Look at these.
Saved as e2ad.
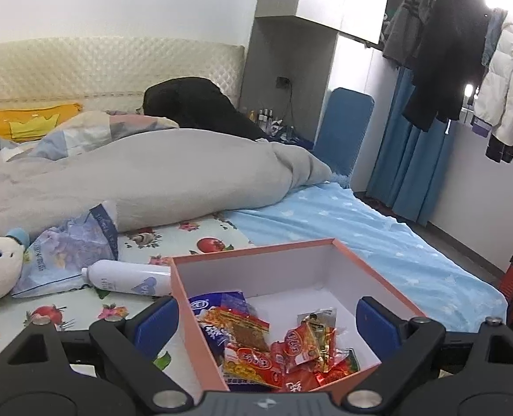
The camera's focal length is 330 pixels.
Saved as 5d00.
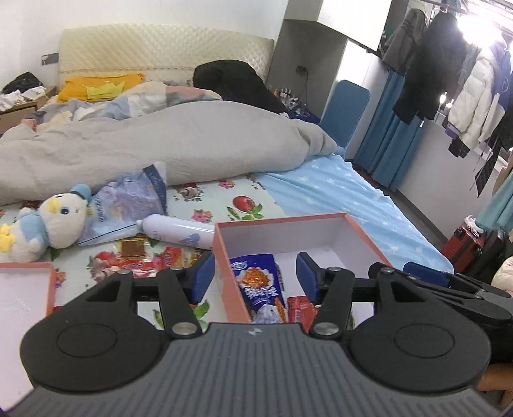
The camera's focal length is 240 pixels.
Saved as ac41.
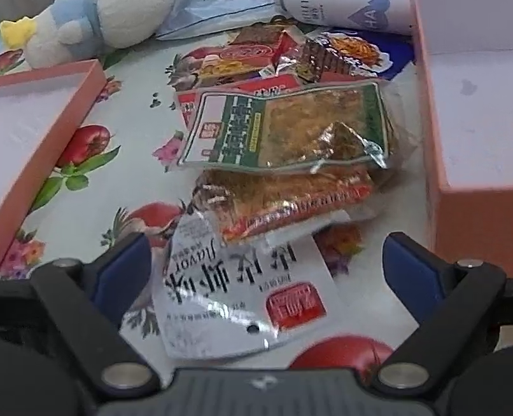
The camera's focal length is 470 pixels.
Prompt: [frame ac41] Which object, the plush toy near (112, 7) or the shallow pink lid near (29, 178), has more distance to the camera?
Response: The plush toy

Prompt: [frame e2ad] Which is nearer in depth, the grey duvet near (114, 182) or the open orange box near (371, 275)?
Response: The open orange box

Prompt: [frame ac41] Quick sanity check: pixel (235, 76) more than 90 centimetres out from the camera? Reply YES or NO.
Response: NO

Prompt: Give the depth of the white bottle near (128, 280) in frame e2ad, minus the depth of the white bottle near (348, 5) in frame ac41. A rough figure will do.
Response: 9 centimetres

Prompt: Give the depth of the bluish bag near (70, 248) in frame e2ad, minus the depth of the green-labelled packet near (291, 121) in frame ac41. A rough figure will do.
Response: 23 centimetres

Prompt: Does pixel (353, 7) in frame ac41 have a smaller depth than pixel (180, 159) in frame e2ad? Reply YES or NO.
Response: YES

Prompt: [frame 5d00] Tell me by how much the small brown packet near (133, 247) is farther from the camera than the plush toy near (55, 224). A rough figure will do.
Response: Approx. 11 centimetres

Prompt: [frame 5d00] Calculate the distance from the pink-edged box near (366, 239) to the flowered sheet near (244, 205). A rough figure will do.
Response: Approx. 35 centimetres

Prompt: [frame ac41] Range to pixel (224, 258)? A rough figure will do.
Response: Approx. 30 centimetres

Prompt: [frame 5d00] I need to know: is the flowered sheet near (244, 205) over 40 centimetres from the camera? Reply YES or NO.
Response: YES

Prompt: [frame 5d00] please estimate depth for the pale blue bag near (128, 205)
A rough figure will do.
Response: Approx. 51 centimetres

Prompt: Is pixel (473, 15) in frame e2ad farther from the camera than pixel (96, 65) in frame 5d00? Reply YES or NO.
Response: NO

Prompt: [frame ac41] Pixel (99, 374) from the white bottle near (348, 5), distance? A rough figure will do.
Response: Approx. 50 centimetres

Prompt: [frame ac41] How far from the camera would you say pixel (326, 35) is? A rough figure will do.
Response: Approx. 49 centimetres

